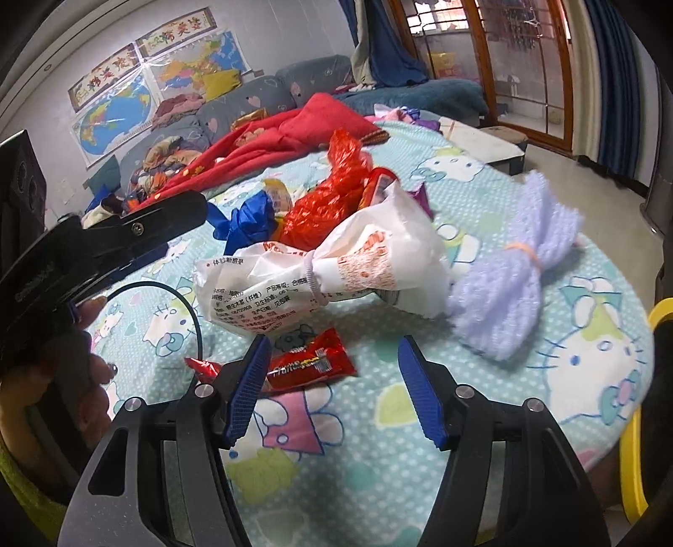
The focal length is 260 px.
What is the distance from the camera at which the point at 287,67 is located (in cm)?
212.9

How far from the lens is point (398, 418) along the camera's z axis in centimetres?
12.4

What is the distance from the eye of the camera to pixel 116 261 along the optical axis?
0.233 feet

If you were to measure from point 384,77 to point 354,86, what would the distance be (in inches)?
15.35

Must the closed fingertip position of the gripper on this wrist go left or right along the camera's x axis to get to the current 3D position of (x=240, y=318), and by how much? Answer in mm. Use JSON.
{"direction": "left", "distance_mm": 59}

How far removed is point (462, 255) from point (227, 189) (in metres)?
0.474

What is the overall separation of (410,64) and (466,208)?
2.449 metres

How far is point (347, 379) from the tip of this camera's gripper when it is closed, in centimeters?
3.6

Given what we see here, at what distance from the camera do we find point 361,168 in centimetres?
21.9

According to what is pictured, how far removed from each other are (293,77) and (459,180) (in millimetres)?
2776

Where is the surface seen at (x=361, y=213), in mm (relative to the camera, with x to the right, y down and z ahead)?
(16, -37, 147)

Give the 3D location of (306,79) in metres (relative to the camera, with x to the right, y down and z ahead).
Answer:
(-0.307, -2.104, 2.158)

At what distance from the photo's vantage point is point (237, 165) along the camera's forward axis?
0.469 metres

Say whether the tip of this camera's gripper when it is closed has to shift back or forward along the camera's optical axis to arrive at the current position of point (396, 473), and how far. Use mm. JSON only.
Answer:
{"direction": "back", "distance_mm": 28}

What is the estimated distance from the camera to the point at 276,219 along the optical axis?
8.65 inches

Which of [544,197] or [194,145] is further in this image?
[194,145]

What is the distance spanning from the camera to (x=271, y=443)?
0.129 metres

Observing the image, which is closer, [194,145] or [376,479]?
[376,479]

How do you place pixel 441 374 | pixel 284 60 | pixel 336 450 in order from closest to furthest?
pixel 441 374
pixel 336 450
pixel 284 60

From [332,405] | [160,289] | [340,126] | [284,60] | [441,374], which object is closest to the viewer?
[441,374]

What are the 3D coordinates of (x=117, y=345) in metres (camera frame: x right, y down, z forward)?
(-0.294, 0.093, 0.247)

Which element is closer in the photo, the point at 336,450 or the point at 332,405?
the point at 336,450

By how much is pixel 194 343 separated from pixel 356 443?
17.3cm

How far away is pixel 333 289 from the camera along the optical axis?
0.139 metres

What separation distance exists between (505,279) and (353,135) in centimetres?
39.2

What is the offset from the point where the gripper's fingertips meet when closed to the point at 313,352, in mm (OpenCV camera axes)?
(-13, 9, 19)

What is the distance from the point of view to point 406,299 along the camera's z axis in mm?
133
